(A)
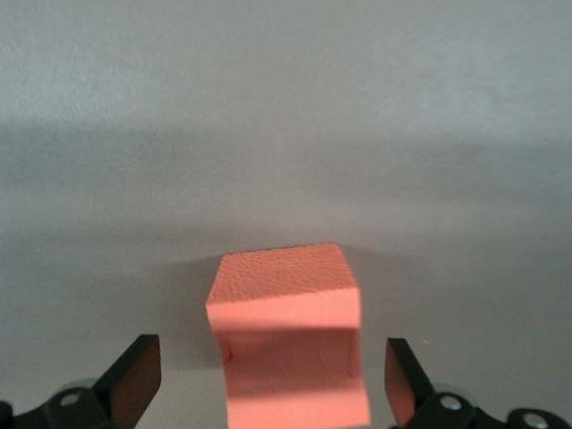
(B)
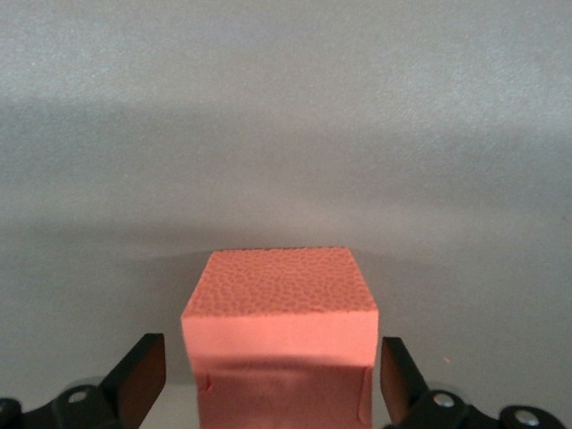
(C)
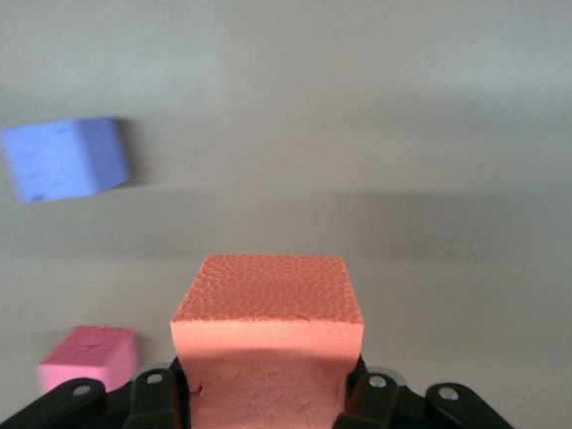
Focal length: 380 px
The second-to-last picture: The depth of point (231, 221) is 16.4 cm.
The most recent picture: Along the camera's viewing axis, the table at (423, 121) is 33.3 cm out.
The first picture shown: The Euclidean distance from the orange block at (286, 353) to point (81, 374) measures 14.0 cm.
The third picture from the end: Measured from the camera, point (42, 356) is 21.4 cm away.
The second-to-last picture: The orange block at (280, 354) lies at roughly 11.1 cm from the camera.
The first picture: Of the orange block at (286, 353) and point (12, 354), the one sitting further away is point (12, 354).
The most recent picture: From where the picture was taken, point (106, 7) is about 32.0 cm away.
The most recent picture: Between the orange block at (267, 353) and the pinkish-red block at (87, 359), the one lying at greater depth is the pinkish-red block.
